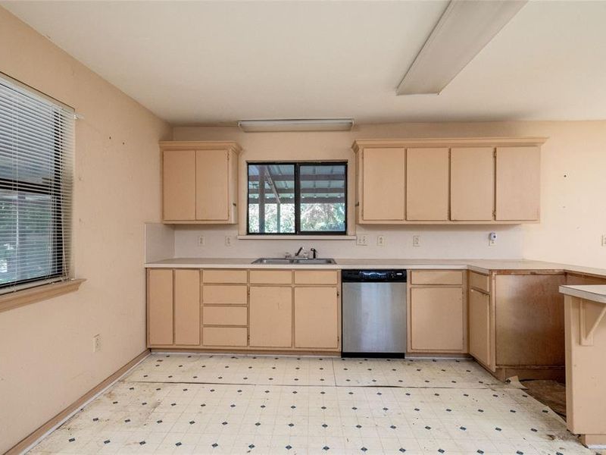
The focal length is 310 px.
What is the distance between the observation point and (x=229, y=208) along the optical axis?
3.28m

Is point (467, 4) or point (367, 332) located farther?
point (367, 332)

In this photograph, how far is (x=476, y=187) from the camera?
315cm

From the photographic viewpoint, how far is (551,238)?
134 inches

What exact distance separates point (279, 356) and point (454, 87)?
2.90m

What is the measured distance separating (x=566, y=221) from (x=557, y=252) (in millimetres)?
362

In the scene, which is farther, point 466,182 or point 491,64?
point 466,182

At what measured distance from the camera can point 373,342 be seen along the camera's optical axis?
2940 mm

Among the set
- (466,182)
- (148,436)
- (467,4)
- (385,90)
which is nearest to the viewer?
(467,4)

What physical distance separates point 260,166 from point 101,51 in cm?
186

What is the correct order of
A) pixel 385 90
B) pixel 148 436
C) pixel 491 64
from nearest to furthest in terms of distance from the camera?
pixel 148 436, pixel 491 64, pixel 385 90

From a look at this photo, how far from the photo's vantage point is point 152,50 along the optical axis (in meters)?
2.00

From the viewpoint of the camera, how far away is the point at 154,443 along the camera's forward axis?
1762 mm

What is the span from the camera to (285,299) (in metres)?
2.97

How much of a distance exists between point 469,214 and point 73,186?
137 inches

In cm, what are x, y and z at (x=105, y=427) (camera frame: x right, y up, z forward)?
(-124, -125, 190)

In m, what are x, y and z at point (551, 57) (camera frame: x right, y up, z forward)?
(1.69, 1.16, 2.11)

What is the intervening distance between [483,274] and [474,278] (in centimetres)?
15

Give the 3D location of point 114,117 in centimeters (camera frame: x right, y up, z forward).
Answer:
(-156, 91, 249)

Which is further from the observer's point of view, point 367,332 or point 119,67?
point 367,332

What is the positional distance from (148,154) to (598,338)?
3.76m

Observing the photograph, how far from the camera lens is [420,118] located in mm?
3311

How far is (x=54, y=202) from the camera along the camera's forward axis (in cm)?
194
